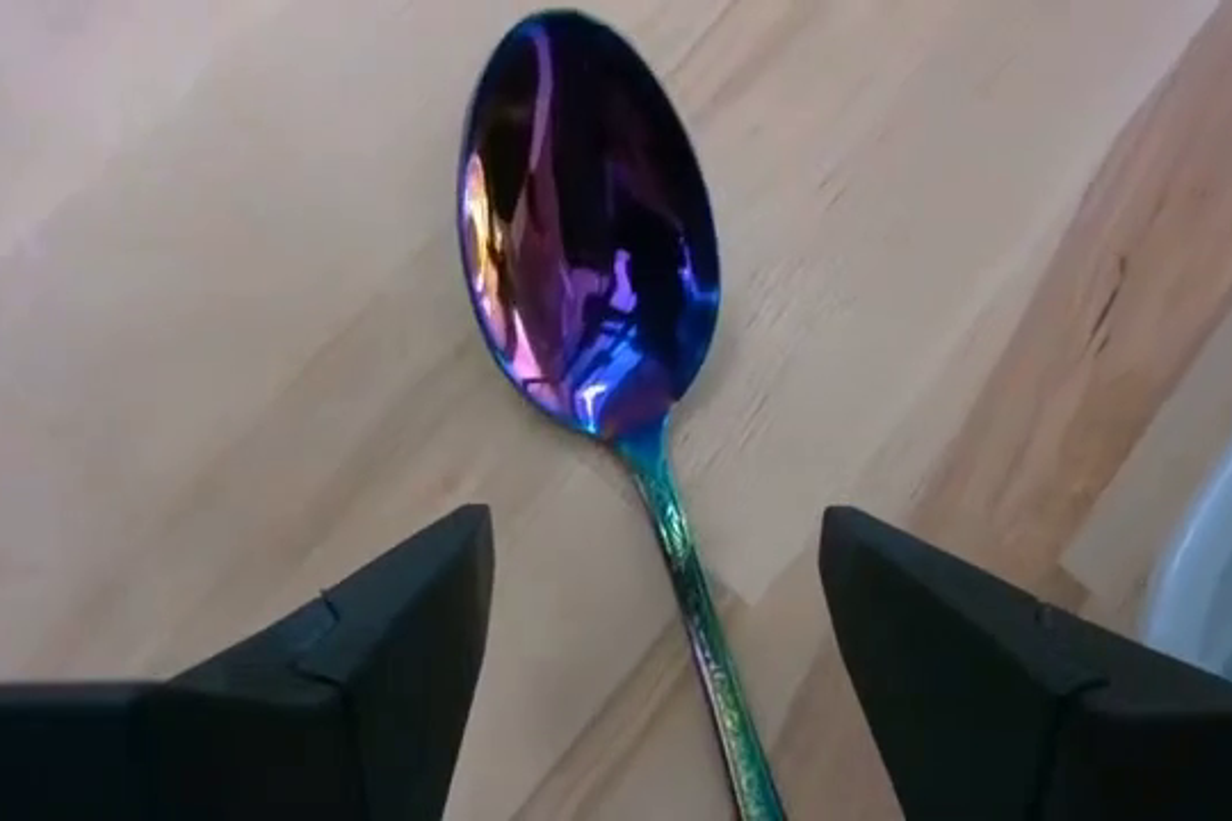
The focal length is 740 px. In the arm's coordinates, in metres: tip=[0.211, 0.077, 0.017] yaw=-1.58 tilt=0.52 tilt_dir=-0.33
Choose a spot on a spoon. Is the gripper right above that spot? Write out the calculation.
Spoon: at (587, 236)
Spot straight below the gripper: (637, 542)
Offset right in the picture ≈ -0.012 m
Offset up in the picture ≈ 0.047 m
Picture right, in the arm's axes = (cos(yaw), sin(yaw)) = (cos(-1.58), sin(-1.58)) = (-0.009, -1.000)
Picture up, in the arm's axes = (-sin(yaw), cos(yaw)) = (1.000, -0.009)
Move = offset right · picture right + offset up · picture up = -0.012 · (-0.009, -1.000) + 0.047 · (1.000, -0.009) = (0.047, 0.012) m
Goal = tip + move = (0.211, 0.077) + (0.047, 0.012) = (0.258, 0.089) m
Length of the move = √(0.047² + 0.012²) = 0.049 m
Lined up (within 0.02 m)? 0.049 ≥ 0.02, so no
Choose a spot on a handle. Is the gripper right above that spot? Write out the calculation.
Handle: at (644, 448)
Spot straight below the gripper: (637, 542)
Offset right in the picture ≈ 0.001 m
Offset up in the picture ≈ 0.017 m
Picture right, in the arm's axes = (cos(yaw), sin(yaw)) = (cos(-1.58), sin(-1.58)) = (-0.009, -1.000)
Picture up, in the arm's axes = (-sin(yaw), cos(yaw)) = (1.000, -0.009)
Move = offset right · picture right + offset up · picture up = 0.001 · (-0.009, -1.000) + 0.017 · (1.000, -0.009) = (0.017, -0.001) m
Goal = tip + move = (0.211, 0.077) + (0.017, -0.001) = (0.228, 0.076) m
Length of the move = √(0.017² + (-0.001)²) = 0.017 m
Lined up (within 0.02 m)? 0.017 < 0.02, so yes
